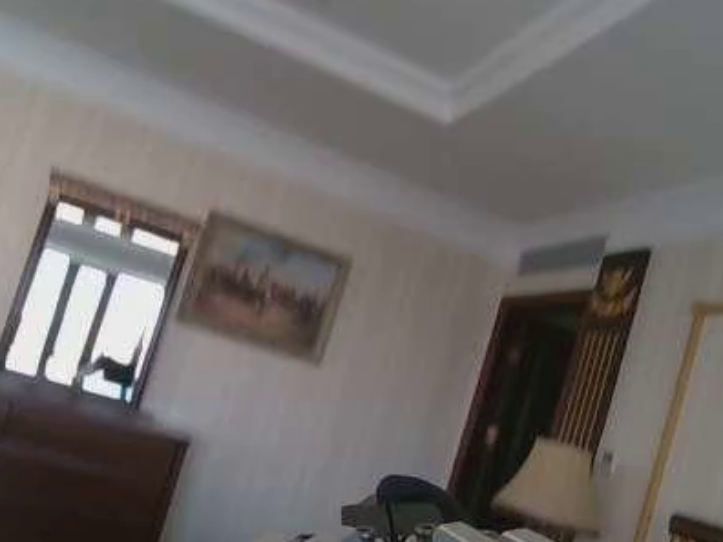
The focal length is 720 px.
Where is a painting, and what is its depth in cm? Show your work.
Location: (263, 283)
Endpoints: (194, 265), (335, 311)
Size in the image = sqrt((335 - 194)^2 + (311 - 265)^2) = 148 px
Actual size ≈ 77.2 cm
Distance = focal length * actual size / size in the image = 720 * 77.2 / 148 = 375.6 cm
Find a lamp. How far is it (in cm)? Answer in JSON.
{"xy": [548, 482], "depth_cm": 275.5}
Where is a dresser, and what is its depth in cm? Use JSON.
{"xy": [13, 468], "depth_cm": 295.2}
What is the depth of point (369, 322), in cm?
393.8
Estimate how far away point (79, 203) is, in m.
3.392
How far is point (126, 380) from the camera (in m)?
3.506
